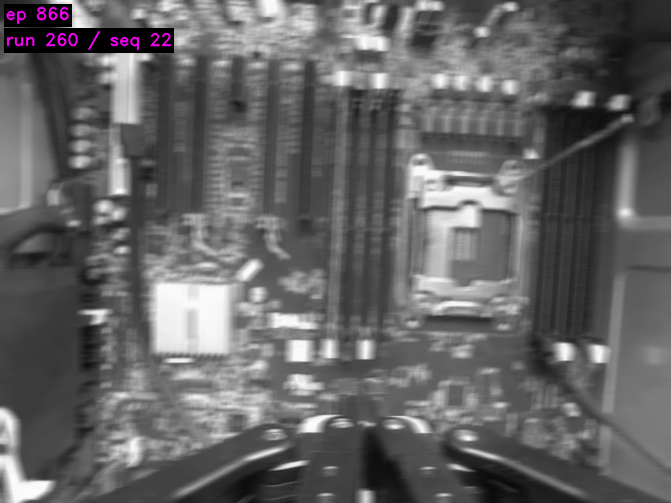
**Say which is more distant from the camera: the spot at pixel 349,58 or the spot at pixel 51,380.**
spot at pixel 349,58

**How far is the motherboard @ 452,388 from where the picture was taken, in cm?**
25.3

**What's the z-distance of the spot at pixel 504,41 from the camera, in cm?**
24.2

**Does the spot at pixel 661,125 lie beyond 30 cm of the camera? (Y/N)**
N

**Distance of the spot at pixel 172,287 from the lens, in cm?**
23.9

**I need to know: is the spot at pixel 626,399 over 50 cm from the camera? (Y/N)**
N

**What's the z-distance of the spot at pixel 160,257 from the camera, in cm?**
24.5

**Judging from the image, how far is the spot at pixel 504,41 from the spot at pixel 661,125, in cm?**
9.7

